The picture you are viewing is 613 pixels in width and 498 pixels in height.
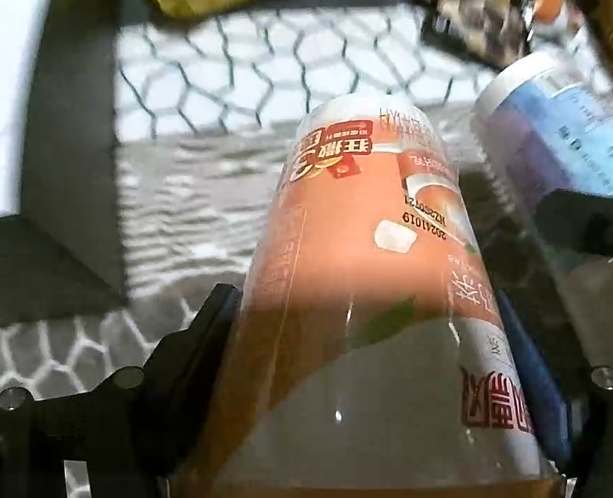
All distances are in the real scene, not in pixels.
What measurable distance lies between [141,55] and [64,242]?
176 mm

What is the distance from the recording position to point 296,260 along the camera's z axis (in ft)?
0.30

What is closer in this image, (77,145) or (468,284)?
(468,284)

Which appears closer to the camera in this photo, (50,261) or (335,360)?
(335,360)

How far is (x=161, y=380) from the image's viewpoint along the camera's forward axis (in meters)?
0.08

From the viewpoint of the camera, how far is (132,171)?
0.757ft

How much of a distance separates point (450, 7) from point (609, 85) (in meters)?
0.19

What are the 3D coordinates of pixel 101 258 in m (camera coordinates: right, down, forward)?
(-0.089, 0.007, 0.175)

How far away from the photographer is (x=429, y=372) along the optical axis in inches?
2.82

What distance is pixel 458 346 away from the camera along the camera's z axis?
0.08m

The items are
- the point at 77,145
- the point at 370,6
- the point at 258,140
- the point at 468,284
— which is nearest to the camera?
the point at 468,284

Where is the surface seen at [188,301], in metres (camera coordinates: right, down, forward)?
(-0.060, 0.027, 0.216)

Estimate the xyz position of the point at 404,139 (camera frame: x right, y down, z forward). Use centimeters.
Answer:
(2.7, -3.1, 11.7)

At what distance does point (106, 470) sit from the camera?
0.06 metres

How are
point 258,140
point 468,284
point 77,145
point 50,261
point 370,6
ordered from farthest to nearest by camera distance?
1. point 370,6
2. point 258,140
3. point 77,145
4. point 50,261
5. point 468,284

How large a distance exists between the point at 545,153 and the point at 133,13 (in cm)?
28.2

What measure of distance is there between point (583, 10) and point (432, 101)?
0.28 meters

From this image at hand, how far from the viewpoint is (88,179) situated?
17.4 cm

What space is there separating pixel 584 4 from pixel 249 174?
1.411 feet

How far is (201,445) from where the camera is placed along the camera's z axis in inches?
2.94

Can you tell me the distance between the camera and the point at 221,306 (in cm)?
10.2

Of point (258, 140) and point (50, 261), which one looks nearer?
point (50, 261)

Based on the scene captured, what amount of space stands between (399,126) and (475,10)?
0.23 metres
